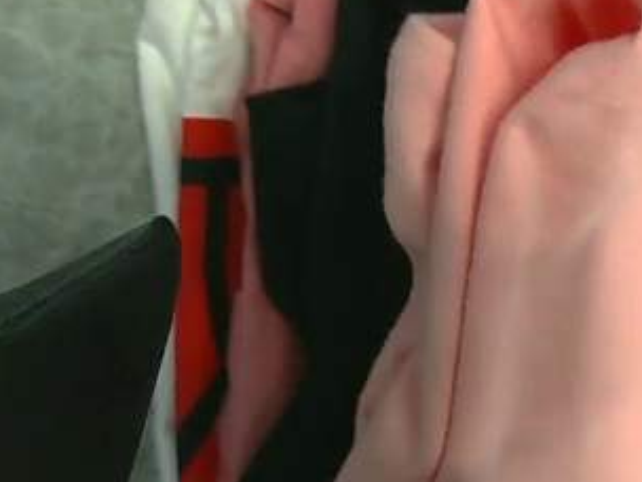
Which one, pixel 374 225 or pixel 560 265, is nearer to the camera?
pixel 560 265

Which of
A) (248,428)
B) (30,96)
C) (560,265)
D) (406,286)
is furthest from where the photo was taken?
(30,96)

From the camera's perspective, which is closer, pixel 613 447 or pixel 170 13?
pixel 613 447

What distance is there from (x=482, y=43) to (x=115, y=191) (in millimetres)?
125

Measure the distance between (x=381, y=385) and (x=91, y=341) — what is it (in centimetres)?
5.3

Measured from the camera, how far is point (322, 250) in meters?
0.174

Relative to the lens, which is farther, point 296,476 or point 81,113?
point 81,113

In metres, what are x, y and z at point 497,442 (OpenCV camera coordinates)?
(0.031, 0.035, 0.145)

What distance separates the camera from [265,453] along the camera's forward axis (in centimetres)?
18.8

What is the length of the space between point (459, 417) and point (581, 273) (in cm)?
3.3

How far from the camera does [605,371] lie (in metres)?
0.148

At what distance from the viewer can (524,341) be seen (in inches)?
5.73

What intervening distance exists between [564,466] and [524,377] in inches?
0.75

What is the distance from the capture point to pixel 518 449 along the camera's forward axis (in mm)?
147

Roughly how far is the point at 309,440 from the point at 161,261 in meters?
0.055

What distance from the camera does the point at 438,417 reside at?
14.3 centimetres

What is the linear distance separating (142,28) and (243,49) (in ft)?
0.106

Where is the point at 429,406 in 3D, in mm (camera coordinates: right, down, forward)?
(19, 28, 143)

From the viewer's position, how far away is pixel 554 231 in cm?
14.4

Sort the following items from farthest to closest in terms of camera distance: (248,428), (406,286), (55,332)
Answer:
(248,428), (406,286), (55,332)

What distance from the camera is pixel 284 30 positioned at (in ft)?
0.668

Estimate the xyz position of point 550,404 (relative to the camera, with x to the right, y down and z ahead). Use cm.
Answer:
(4.1, 2.9, 14.8)

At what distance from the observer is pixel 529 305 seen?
0.475ft
